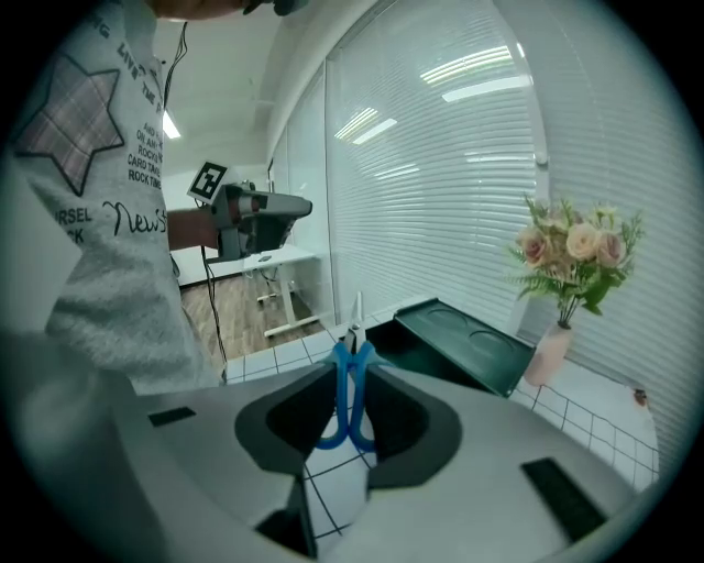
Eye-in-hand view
Operator: Judging by depth only, is the spot at (462, 337) nearer to the viewer than the spot at (344, 233)?
Robot: yes
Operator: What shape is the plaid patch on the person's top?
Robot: A star.
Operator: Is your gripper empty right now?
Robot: No, it isn't empty.
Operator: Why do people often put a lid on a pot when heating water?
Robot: A lid traps heat and steam, so the water boils sooner.
Operator: I'm checking: the wooden floor at (237, 304) further than 0.9 m from the camera?
Robot: yes
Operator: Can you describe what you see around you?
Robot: My gripper is holding blue-handled scissors above a table with a white grid-patterned cover. A dark green box and a pink vase of flowers are on the table, with white blinds behind them. To the left, a person in a grey printed top stands near another gripper-like device with a black-and-white marker on it.
Operator: camera to the spot at (241, 299) distance pls
In metres, please. Reply in plain English.
Robot: About 2.32 m.
